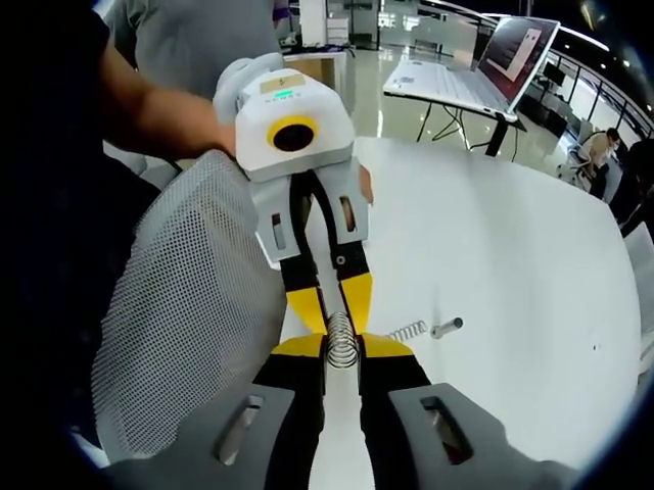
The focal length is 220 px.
From the viewpoint of this photo, the coil @ x=341, y=345 is 11.0cm away.
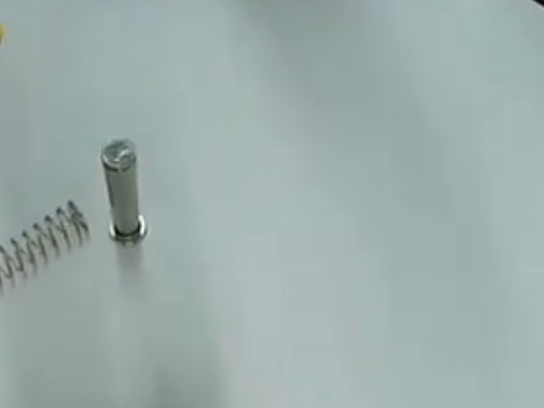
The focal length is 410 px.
From the viewpoint of this photo, the spot at x=177, y=354 is 15.9cm away.
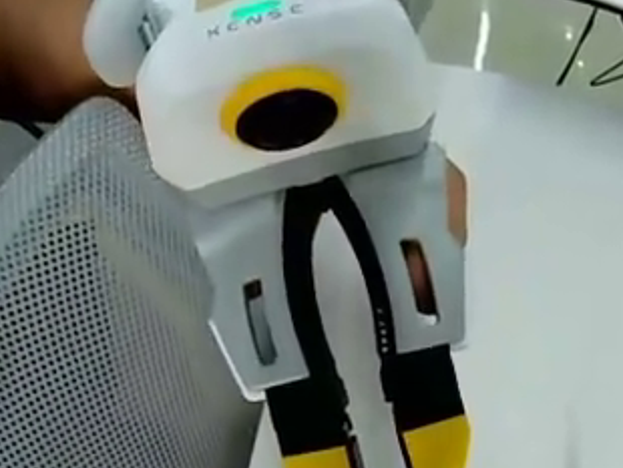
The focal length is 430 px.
From the viewpoint of this photo, the spot at x=101, y=115 is 17.2cm away.
